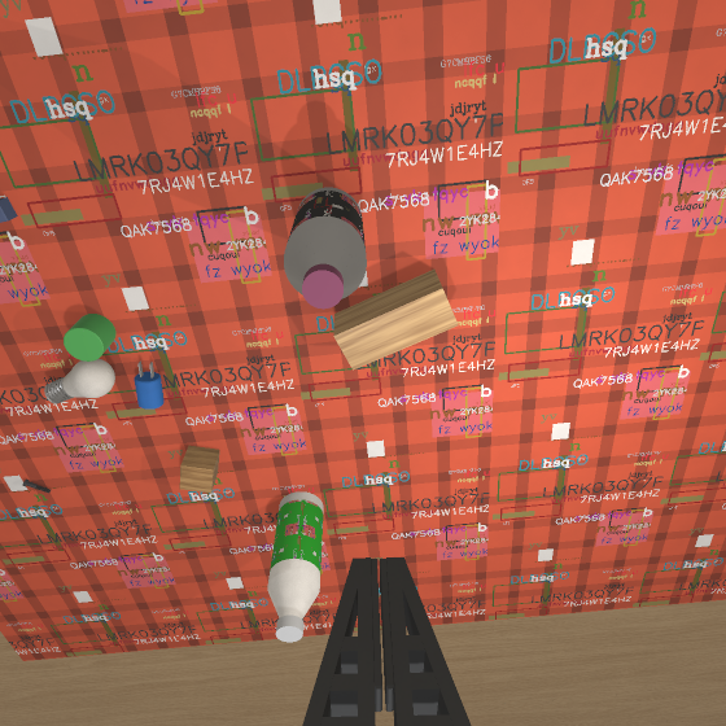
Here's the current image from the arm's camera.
- the bulb located at (82,381) depth (from camera): 22 inches
- the block located at (393,320) depth estimate: 21 inches
- camera-nearest of the bolt located at (35,486) and the bottle located at (326,248): The bottle
- distance from camera to the plug located at (148,388): 23 inches
- sensor-to-surface at (243,289) distance: 22 inches
